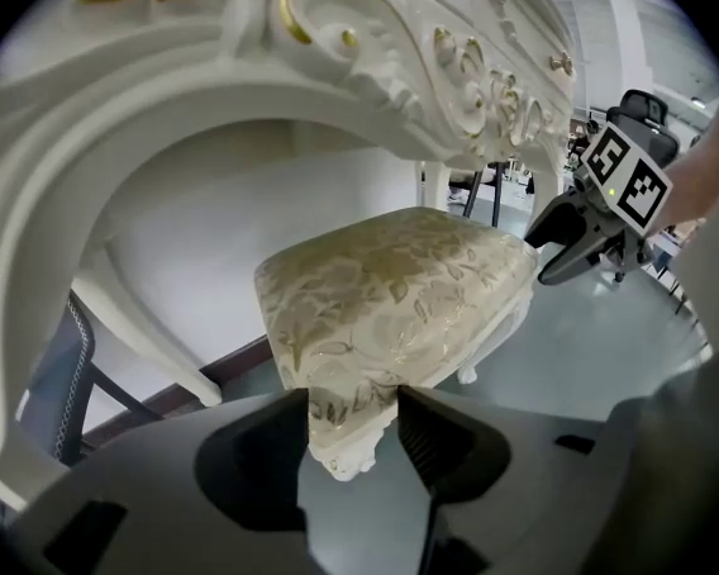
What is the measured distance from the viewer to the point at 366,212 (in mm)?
589

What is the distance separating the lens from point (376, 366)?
0.103 m

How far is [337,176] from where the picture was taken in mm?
480

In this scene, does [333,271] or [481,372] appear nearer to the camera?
[333,271]

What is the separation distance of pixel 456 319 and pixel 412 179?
2.193 ft

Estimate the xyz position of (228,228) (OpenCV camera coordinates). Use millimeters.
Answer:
(-298, -139, 379)

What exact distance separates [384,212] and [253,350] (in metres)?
0.633

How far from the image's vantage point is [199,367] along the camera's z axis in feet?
1.495

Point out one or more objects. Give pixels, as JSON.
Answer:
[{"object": "carved apron", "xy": [456, 62]}, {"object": "table leg", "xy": [137, 343]}]

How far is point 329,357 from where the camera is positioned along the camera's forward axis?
10.6cm

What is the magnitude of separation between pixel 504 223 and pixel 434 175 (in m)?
1.331

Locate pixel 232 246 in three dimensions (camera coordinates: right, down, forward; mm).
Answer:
(-301, -101, 401)

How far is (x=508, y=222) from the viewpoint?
1.449 m

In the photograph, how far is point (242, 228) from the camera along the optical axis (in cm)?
39.8

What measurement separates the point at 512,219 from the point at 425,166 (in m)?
1.547

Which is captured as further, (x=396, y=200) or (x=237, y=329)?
(x=396, y=200)

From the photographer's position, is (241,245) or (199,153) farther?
(241,245)

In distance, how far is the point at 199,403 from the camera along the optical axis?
43.5 cm
